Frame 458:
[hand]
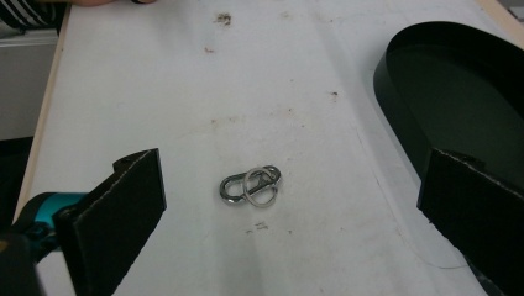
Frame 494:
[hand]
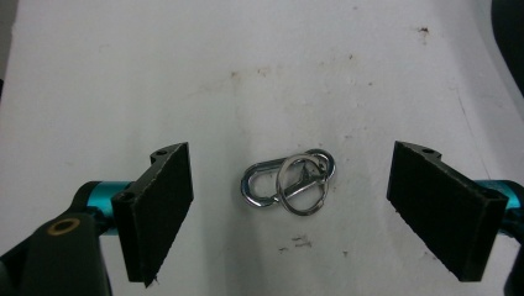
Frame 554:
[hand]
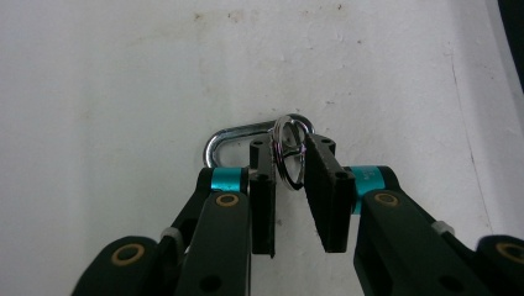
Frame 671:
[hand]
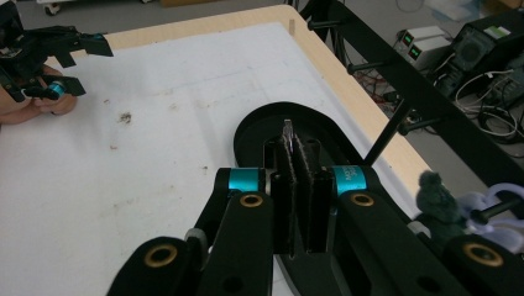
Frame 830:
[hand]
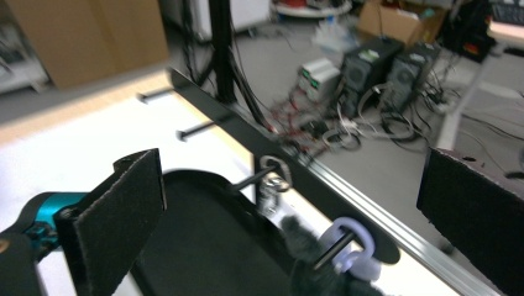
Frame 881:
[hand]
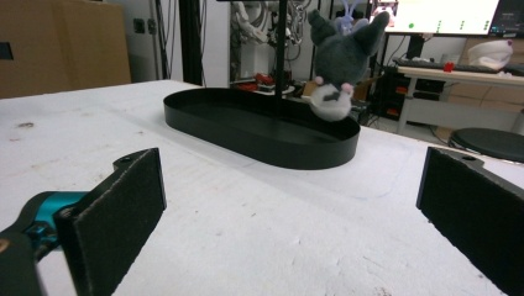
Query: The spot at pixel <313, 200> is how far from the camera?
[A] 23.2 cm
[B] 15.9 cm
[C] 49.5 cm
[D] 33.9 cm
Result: [A]
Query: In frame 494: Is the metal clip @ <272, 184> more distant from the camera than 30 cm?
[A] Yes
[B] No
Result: [B]
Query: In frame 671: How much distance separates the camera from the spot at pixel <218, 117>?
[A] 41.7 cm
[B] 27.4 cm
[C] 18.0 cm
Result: [A]
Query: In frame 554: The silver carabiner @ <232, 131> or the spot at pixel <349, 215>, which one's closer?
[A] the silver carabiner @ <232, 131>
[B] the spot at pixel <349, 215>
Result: [B]
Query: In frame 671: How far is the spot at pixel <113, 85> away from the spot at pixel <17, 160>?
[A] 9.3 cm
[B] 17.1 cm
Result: [B]
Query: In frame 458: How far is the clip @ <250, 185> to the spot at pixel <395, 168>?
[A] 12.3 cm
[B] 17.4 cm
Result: [A]
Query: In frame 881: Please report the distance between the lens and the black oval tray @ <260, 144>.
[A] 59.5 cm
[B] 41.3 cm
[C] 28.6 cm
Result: [C]
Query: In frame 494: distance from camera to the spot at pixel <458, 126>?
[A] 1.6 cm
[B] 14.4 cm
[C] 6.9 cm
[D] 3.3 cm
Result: [B]
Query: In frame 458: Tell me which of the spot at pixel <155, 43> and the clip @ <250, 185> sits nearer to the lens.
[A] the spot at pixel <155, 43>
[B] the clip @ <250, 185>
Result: [B]
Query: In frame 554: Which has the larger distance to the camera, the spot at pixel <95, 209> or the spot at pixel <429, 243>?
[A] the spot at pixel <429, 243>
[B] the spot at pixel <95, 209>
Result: [B]
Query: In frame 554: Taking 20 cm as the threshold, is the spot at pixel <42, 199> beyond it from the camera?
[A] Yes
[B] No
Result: [B]
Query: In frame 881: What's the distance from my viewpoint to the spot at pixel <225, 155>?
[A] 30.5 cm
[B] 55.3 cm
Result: [A]
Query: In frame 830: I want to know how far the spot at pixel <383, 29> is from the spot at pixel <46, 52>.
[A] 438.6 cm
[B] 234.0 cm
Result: [B]
